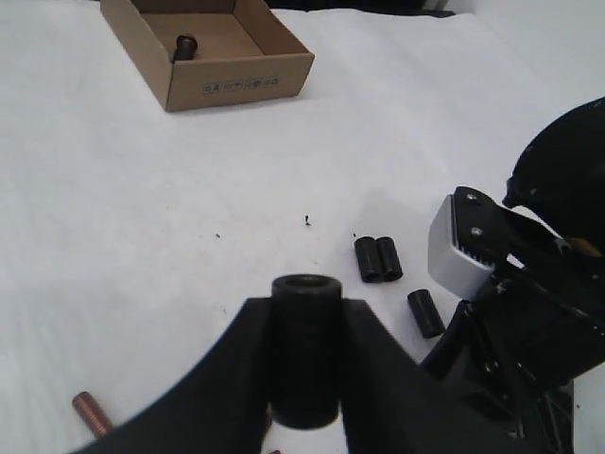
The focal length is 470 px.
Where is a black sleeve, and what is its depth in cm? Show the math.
Location: (306, 356)
Opposite edges: (303, 429), (307, 274)
Span in pixels = √((307 − 303)² + (429 − 274)²) = 155 px
Real span ≈ 3.5 cm
Depth = focal length × real span ÷ span in pixels = 470 × 3.5 ÷ 155 = 10.6 cm
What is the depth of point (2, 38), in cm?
38.3
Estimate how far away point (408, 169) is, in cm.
47.5
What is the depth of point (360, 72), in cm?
56.7
